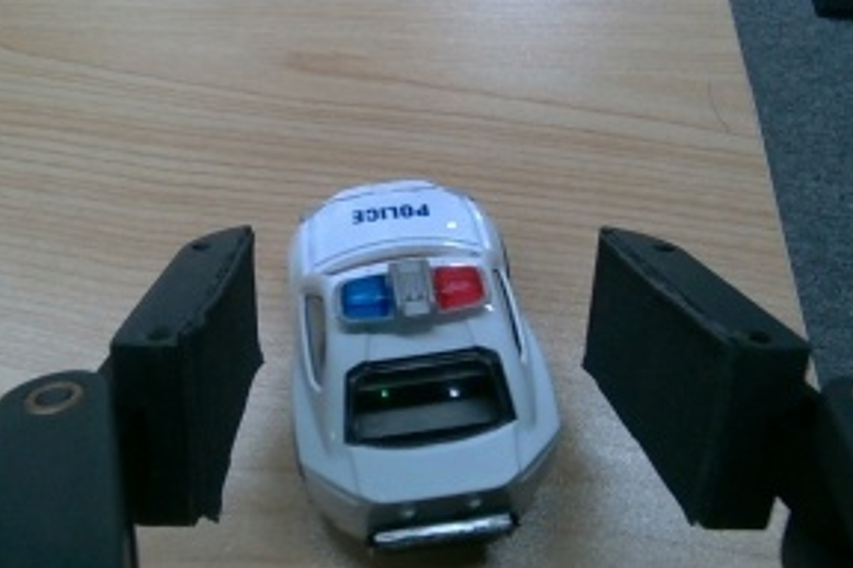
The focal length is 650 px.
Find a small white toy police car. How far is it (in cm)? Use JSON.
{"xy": [425, 406], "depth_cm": 9.6}
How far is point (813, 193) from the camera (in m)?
0.91
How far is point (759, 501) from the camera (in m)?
0.07
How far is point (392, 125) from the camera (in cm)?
15.9
